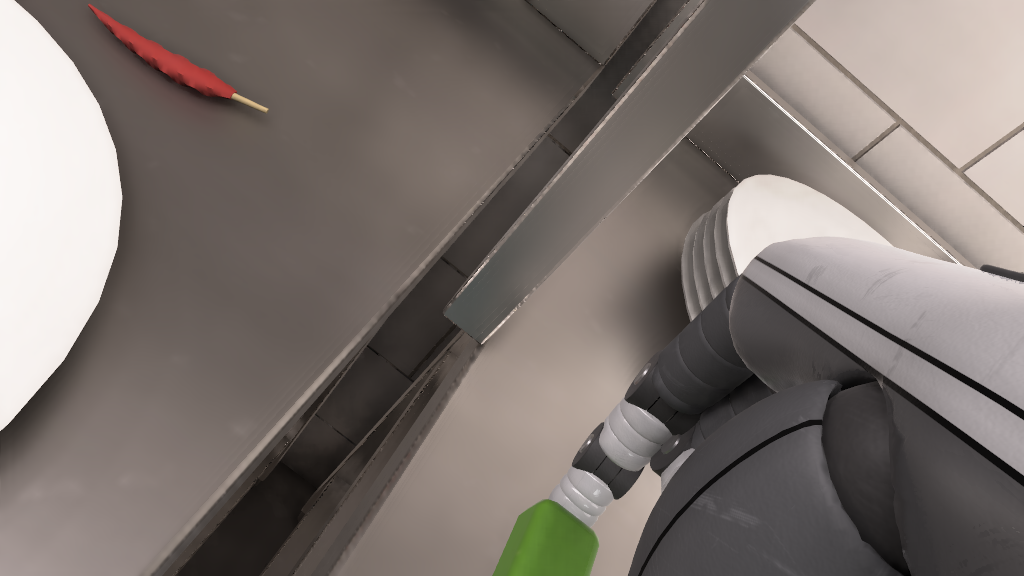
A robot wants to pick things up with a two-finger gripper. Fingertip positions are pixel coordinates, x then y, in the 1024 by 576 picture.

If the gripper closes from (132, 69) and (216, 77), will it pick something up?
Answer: No

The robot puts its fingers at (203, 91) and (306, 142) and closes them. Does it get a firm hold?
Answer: No

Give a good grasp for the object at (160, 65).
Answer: [[152, 90], [197, 58]]

